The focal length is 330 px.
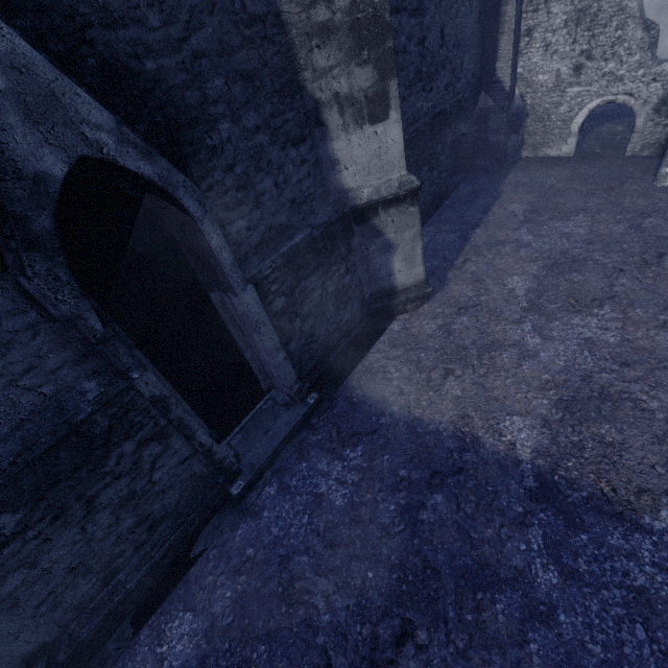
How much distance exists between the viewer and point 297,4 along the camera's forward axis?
3.88 m

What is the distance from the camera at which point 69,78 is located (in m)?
2.52

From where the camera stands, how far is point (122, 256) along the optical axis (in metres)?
3.54

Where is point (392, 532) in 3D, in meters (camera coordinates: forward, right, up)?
(3.93, 0.69, -2.34)

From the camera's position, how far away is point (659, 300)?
5402 mm

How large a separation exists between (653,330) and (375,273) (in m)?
4.34

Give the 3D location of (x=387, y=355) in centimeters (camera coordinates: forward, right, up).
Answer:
(601, 97, -39)

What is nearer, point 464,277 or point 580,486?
point 580,486

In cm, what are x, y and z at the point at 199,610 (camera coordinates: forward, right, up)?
(385, -155, -318)

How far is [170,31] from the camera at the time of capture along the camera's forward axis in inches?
123

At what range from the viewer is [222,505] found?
4.65 metres

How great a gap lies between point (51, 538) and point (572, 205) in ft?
36.2

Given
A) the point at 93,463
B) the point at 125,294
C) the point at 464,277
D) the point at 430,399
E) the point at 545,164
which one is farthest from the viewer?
the point at 545,164

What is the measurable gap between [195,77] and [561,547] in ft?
19.9

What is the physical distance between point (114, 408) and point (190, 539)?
7.25ft

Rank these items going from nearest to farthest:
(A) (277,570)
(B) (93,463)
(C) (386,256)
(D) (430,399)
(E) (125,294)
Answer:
(B) (93,463)
(E) (125,294)
(A) (277,570)
(D) (430,399)
(C) (386,256)

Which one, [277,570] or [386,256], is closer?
[277,570]

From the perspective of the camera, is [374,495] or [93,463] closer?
[93,463]

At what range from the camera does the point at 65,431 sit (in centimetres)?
307

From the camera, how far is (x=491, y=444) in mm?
4395

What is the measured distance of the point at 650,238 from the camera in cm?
652

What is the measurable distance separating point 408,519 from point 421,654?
1173 mm

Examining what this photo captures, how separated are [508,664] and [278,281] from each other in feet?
15.1
